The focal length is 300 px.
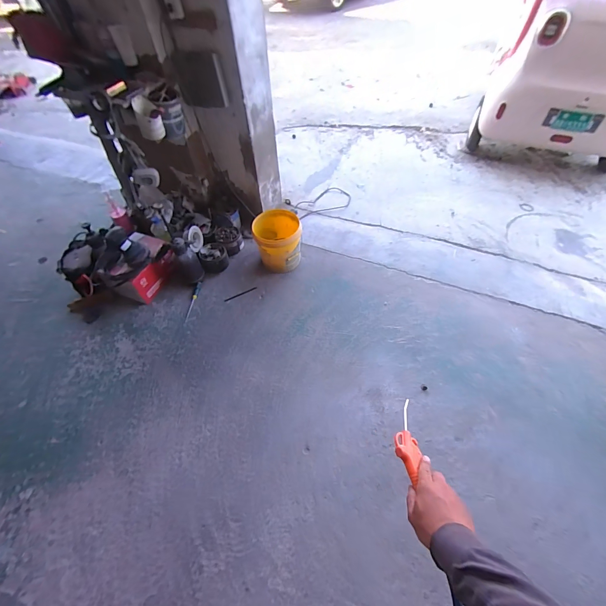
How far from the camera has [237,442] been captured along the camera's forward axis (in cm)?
122.0

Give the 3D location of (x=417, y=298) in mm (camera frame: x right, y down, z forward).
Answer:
(599, -26, 1597)

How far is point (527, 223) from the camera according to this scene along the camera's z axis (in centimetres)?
201.3

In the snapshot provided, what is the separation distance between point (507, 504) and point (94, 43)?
2.35m

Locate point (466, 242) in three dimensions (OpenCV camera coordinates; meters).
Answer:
(1.003, -0.374, 1.870)

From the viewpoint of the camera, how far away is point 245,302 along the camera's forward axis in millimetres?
1622

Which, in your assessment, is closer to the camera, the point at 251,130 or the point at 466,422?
the point at 466,422

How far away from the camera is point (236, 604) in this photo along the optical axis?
3.043ft

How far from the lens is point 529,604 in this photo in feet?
1.03

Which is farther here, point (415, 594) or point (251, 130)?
point (251, 130)

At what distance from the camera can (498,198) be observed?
2215 millimetres

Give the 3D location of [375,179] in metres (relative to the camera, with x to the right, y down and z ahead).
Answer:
(0.566, -0.964, 2.375)

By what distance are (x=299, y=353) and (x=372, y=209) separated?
1.25 metres

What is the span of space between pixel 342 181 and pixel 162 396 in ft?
6.33

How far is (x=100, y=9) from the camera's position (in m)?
1.17

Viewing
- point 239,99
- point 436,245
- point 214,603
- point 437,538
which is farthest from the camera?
point 436,245

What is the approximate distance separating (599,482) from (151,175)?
216.1cm

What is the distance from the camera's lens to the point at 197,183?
1780 mm

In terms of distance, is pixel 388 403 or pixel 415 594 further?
pixel 388 403

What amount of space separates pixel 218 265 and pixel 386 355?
40.31 inches

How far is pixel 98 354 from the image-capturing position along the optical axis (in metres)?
1.48

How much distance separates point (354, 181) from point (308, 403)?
5.806 ft

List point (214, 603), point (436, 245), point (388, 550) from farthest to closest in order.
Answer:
1. point (436, 245)
2. point (388, 550)
3. point (214, 603)
